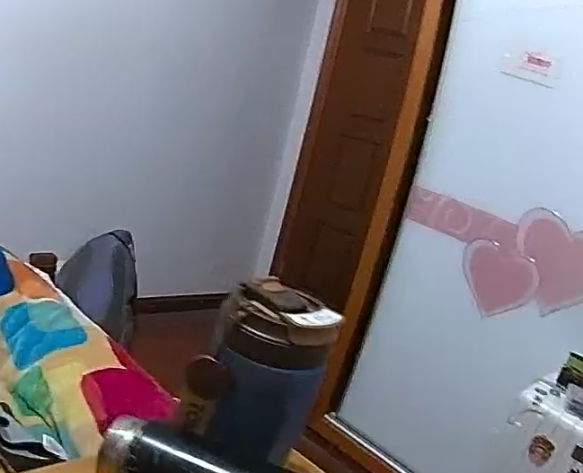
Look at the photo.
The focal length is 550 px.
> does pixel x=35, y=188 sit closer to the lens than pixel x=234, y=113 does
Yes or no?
yes
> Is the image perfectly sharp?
No, the image looks somewhat soft and blurry.
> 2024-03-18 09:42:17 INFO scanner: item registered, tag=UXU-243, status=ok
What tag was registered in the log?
The registered tag was UXU-243.
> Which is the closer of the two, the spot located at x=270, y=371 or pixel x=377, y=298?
the spot located at x=270, y=371
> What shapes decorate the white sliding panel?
It is decorated with pink overlapping hearts.
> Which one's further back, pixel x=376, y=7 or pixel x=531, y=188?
pixel x=376, y=7
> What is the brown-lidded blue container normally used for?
Holding drinks
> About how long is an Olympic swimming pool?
An Olympic swimming pool is 50 metres long.
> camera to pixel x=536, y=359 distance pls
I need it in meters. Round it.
about 1.3 meters
